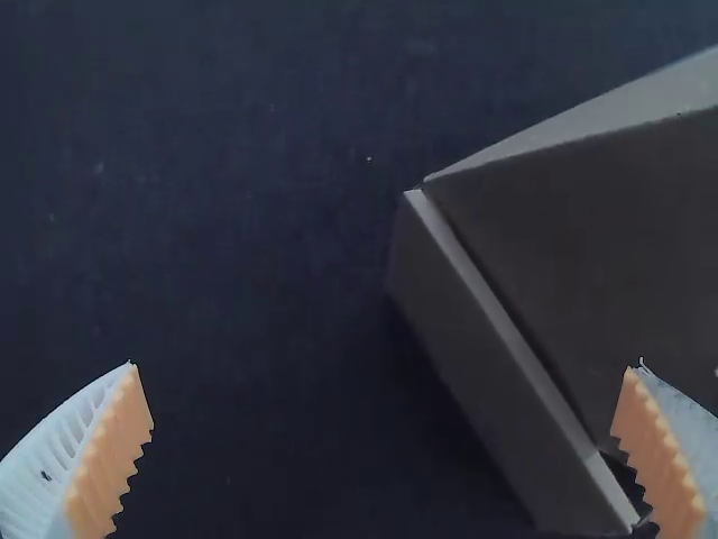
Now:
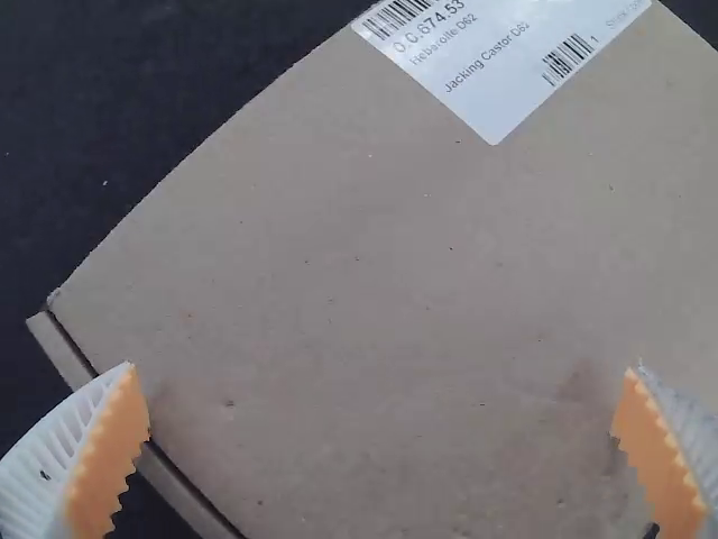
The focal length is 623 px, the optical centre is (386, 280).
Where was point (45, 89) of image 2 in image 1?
[313, 70]
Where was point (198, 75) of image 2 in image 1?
[451, 105]
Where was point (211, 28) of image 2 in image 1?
[462, 74]
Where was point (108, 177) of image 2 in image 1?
[372, 154]
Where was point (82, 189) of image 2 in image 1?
[346, 156]
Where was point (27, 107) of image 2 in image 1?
[294, 78]
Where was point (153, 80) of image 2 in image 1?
[414, 96]
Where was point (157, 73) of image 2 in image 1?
[418, 93]
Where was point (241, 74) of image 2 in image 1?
[485, 115]
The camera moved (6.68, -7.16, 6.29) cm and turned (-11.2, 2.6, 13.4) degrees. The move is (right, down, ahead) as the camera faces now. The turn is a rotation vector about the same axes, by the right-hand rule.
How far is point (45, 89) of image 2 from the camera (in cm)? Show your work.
Match in image 1: (313, 70)
Lens distortion: too large to triangulate
Depth by eye ~ 22.0 cm
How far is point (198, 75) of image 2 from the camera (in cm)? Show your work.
Match in image 1: (451, 105)
Lens distortion: too large to triangulate
Depth by eye ~ 22.5 cm
